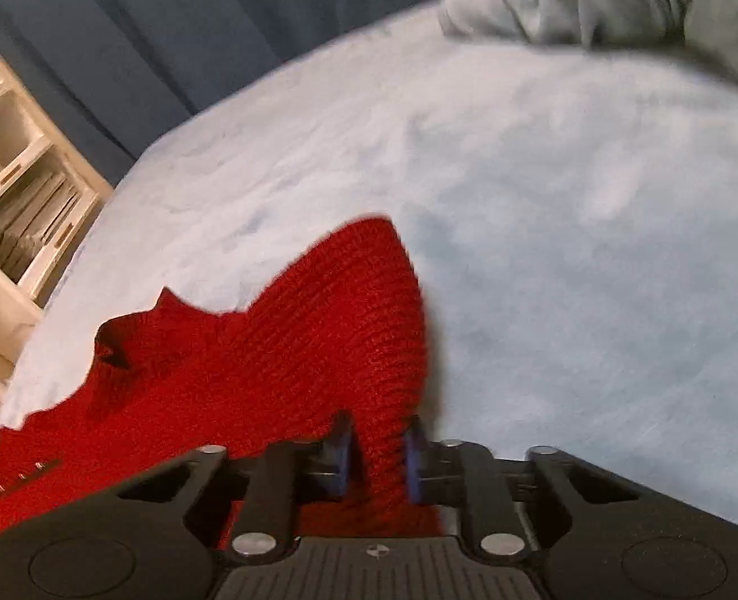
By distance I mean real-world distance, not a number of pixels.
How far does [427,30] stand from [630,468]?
0.730m

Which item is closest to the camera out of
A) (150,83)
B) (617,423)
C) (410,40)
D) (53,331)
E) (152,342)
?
(617,423)

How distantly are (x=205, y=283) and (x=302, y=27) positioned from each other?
2.596 feet

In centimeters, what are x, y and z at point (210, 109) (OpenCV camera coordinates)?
(-38.3, -46.4, 89.9)

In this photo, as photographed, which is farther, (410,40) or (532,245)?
(410,40)

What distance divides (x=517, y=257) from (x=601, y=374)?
0.267 feet

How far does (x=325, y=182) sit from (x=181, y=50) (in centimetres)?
78.2

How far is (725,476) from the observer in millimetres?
99

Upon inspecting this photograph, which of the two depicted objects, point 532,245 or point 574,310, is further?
point 532,245

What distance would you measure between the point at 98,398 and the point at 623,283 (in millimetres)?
308

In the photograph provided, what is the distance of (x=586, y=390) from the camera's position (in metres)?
0.148

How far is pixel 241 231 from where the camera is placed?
1.224 feet

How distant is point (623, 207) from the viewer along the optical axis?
199 mm

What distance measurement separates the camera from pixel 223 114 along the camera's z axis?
2.594 feet

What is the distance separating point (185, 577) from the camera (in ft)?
0.150

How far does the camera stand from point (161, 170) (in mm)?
729

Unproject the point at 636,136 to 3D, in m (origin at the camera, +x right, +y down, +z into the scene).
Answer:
(0.181, -0.115, 0.232)

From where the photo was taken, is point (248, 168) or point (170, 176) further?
point (170, 176)

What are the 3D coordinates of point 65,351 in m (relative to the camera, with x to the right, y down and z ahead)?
(-0.368, 0.055, 0.414)

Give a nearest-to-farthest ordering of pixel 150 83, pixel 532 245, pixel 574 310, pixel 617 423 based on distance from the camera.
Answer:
pixel 617 423, pixel 574 310, pixel 532 245, pixel 150 83

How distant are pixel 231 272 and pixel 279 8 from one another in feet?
2.638

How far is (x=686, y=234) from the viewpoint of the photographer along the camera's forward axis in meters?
0.168

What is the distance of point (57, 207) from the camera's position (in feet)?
2.893
